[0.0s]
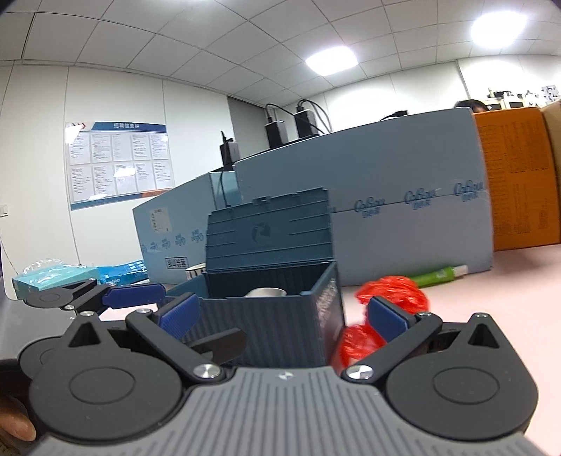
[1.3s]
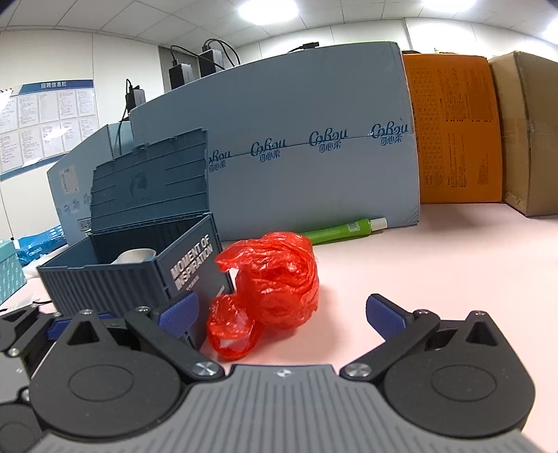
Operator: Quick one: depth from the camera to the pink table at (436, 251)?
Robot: 0.271 metres
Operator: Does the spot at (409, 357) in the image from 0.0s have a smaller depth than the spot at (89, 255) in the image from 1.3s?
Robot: Yes
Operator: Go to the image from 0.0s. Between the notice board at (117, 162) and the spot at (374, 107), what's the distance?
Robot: 3.572 metres
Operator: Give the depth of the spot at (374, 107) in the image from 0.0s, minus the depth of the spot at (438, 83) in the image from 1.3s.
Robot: 3.203 metres
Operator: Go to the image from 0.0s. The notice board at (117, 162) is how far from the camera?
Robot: 1.965 metres
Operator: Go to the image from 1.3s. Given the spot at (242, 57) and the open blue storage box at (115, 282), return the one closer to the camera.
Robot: The open blue storage box at (115, 282)
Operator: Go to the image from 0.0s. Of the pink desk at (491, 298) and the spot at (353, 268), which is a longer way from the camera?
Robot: The spot at (353, 268)
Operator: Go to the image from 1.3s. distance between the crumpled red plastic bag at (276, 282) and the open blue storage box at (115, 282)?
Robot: 0.127 metres
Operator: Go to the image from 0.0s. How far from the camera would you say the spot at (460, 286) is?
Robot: 0.324 metres
